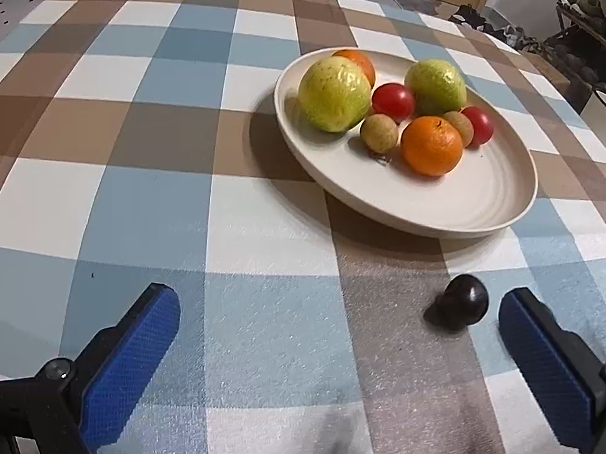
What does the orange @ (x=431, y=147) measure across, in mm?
41 millimeters
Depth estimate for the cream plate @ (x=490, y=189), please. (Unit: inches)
10.5 inches
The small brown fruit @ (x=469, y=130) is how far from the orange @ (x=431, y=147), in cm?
5.4 centimeters
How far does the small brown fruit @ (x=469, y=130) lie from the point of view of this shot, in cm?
27.3 centimeters
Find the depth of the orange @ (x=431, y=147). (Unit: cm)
23.9 centimeters
